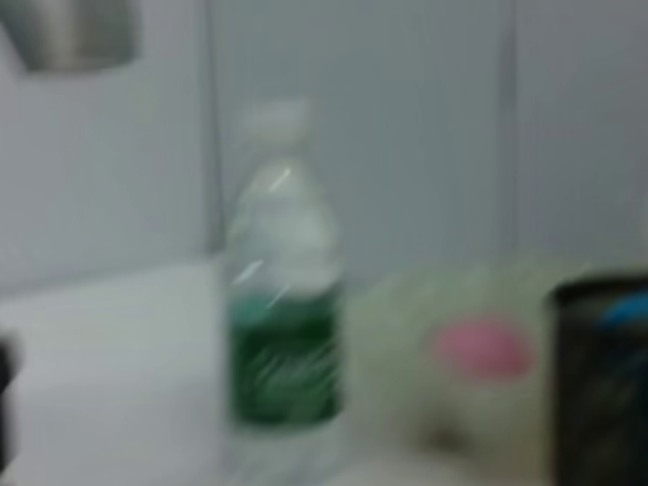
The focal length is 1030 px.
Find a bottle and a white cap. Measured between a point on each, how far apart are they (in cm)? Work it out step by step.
Bottle: pixel (286, 380), depth ≈ 48.2 cm
White cap: pixel (277, 124), depth ≈ 48.1 cm
Offset in the image plane ≈ 12.0 cm
Depth offset = 48.2 - 48.1 = 0.1 cm
Straight-line distance = √(offset in the image plane² + depth offset²) = √(12.0² + 0.1²) = 12.0 cm
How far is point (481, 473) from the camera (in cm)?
50.5
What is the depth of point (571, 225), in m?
0.67
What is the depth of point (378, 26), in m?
0.80
